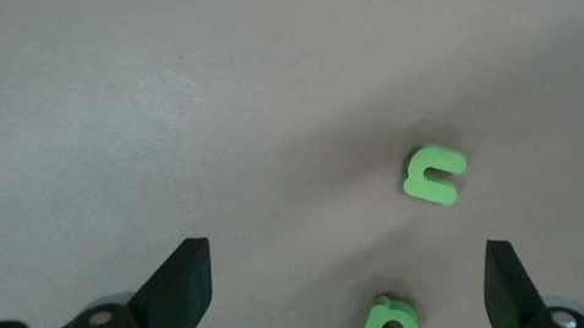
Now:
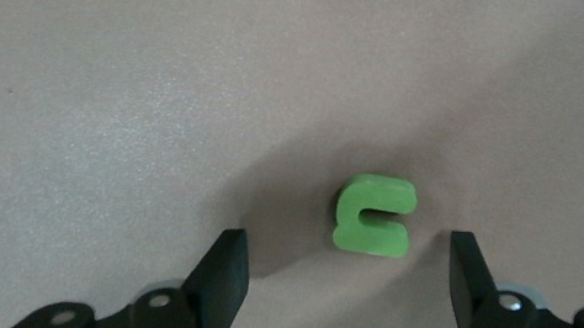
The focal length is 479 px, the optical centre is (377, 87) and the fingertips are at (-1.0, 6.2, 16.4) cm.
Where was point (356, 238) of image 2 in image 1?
[419, 187]
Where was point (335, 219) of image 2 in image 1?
[406, 173]
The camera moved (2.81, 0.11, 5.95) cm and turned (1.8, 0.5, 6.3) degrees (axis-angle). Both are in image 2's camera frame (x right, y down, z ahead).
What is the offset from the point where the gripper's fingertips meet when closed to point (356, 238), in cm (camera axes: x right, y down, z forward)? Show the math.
Match in image 1: (419, 187)
Lens distortion: small
With the camera's turn undone = (419, 187) rotated by (-1.8, -0.5, -6.3) degrees = (427, 198)
Disparity in x = 427 - 356 = 71 px
Pixels from centre = 427 - 377 = 50 px
Depth = (focal length * move right - pixels from centre * move ahead) / disparity = (479 * 2.81 - 50 * 5.95) / 71 = (1345.99 - 297.5) / 71 = 1048.49 / 71 = 14.8 cm
Right of the camera = (x - centre x) * depth / focal length = (356 - 377) * 14.8 / 479 = -0.6 cm
Down from the camera = (y - centre y) * depth / focal length = (238 - 87) * 14.8 / 479 = 4.7 cm
From the fingertips = (right, down, depth) - fingertips = (-0.6, 4.7, 14.8) - (-1.0, 6.2, 16.4) = (0.4, -1.5, -1.6) cm
Between the fingers? maybe
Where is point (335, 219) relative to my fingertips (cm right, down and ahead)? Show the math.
Match in image 1: (406, 173)
Lens distortion: small
With the camera's turn undone = (406, 173) rotated by (-1.8, -0.5, -6.3) degrees = (412, 185)
Disparity in x = 412 - 335 = 77 px
Pixels from centre = 412 - 377 = 35 px
Depth = (focal length * move right - pixels from centre * move ahead) / disparity = (479 * 2.81 - 35 * 5.95) / 77 = (1345.99 - 208.25) / 77 = 1137.74 / 77 = 14.8 cm
Right of the camera = (x - centre x) * depth / focal length = (335 - 377) * 14.8 / 479 = -1.3 cm
Down from the camera = (y - centre y) * depth / focal length = (219 - 87) * 14.8 / 479 = 4.1 cm
From the fingertips = (right, down, depth) - fingertips = (-1.3, 4.1, 14.8) - (-1.0, 6.2, 16.4) = (-0.3, -2.1, -1.6) cm
Between the fingers? no
